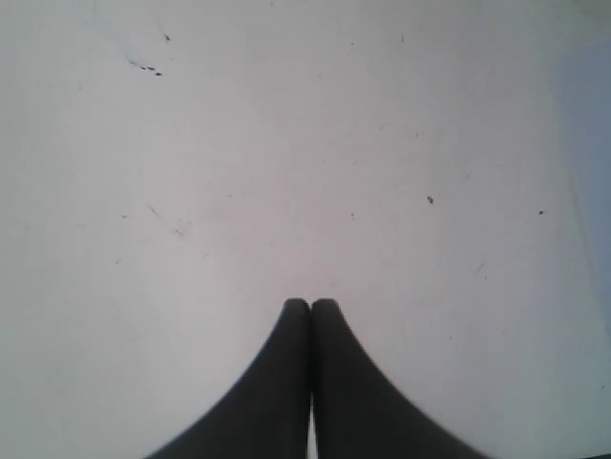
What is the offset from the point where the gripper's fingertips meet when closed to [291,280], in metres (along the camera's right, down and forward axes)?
(-0.009, 0.008, 0.137)

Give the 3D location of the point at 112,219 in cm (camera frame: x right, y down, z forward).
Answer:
(-9.8, 0.6, 24.1)

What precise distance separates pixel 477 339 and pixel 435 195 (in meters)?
0.095

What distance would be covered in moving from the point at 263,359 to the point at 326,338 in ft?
0.045

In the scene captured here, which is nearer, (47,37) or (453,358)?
(47,37)

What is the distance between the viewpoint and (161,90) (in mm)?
218

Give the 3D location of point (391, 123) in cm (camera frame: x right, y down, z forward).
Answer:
(4.2, -4.1, 22.7)

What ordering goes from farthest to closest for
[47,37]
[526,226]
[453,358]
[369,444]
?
[453,358] > [526,226] > [47,37] > [369,444]

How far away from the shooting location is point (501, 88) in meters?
0.222

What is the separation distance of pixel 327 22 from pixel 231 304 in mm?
154

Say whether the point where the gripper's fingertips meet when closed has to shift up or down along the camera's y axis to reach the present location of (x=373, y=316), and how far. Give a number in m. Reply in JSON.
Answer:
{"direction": "down", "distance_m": 0.029}

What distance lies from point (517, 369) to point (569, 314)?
45mm

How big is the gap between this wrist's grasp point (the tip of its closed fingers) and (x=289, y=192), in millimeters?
125

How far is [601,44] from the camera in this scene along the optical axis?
21.5 cm

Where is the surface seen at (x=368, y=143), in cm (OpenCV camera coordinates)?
(3.1, -3.1, 23.0)

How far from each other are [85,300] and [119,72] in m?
0.125

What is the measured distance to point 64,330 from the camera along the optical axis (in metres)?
0.264

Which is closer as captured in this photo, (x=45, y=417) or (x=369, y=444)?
(x=369, y=444)

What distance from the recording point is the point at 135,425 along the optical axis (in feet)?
0.946

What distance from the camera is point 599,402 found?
0.295 metres

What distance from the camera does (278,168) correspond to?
233mm

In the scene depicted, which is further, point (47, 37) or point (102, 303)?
point (102, 303)

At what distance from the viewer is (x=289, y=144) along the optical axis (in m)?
0.229

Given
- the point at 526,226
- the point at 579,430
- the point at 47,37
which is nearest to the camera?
the point at 47,37

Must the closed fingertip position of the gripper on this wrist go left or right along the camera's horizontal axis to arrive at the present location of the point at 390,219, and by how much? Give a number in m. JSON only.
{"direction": "right", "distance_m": 0.044}

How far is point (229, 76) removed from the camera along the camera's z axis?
216 mm

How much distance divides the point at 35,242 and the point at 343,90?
0.174 meters
